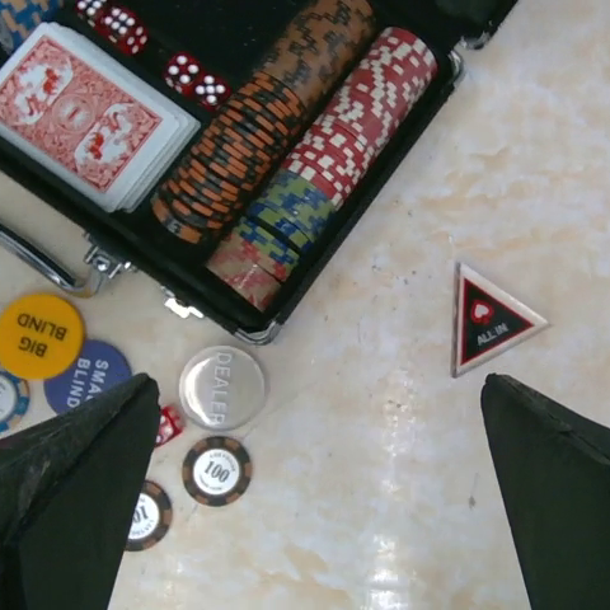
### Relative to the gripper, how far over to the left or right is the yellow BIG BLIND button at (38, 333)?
163 mm to the left.

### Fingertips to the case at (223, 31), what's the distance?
Approximately 265 mm.

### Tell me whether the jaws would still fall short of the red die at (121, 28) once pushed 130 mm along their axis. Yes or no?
Yes.

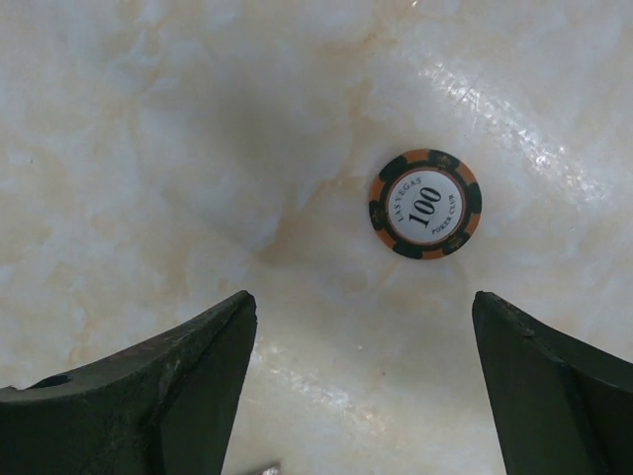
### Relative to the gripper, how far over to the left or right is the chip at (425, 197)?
21 mm to the right.

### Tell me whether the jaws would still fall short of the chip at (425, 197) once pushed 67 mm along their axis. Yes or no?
No.

